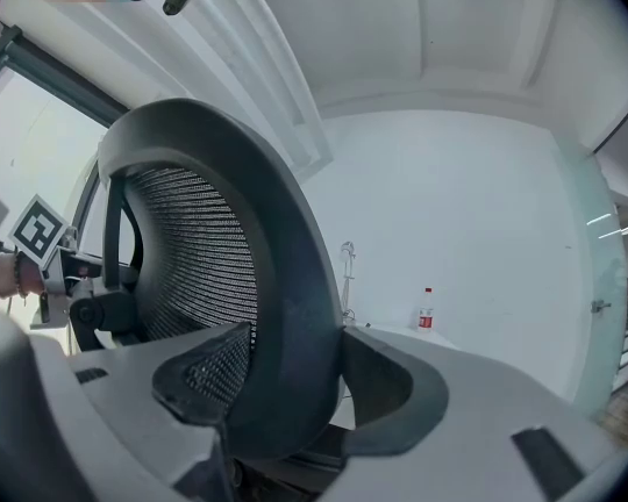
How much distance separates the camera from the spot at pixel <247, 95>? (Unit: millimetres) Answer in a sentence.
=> From the lens, the spot at pixel <247, 95> is about 740 mm away.
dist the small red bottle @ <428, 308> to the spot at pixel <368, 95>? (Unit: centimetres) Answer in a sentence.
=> As the crow flies, the small red bottle @ <428, 308> to the spot at pixel <368, 95> is 196.7 cm.
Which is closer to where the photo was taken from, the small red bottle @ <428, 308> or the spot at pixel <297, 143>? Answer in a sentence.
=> Between the spot at pixel <297, 143> and the small red bottle @ <428, 308>, the nearer to the camera turns out to be the small red bottle @ <428, 308>.
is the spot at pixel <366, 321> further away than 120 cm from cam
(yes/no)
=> no
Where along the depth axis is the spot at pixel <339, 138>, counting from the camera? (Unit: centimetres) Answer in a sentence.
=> Relative to the camera, the spot at pixel <339, 138> sits at a depth of 127.2 cm.
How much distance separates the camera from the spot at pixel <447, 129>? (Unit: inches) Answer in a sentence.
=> Along the camera's viewing axis, the spot at pixel <447, 129> is 38.9 in out.
